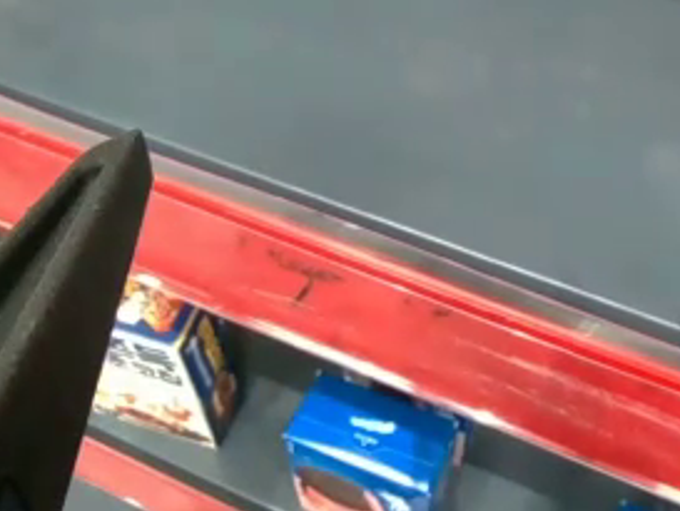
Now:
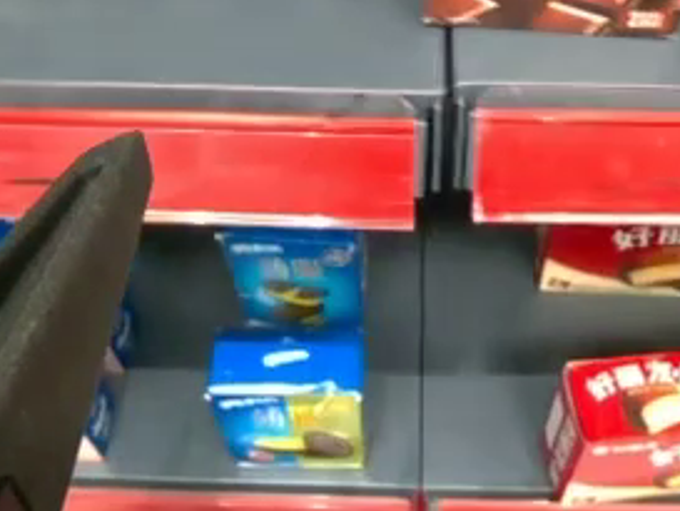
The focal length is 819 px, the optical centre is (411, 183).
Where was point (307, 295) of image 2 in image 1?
out of view
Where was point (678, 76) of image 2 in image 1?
out of view
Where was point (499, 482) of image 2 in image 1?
out of view
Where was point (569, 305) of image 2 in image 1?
out of view
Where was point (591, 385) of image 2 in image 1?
out of view
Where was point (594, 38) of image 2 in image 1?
out of view
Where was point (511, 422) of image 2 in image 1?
out of view
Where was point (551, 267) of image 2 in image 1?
out of view
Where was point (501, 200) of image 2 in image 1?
out of view
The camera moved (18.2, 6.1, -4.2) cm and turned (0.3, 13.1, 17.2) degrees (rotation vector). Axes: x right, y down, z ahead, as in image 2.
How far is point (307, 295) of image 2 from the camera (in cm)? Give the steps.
Match in image 1: out of view, so can't triangulate
Estimated depth ~ 58.8 cm
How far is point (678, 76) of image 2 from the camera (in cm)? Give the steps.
Match in image 1: out of view, so can't triangulate
Estimated depth ~ 28.3 cm
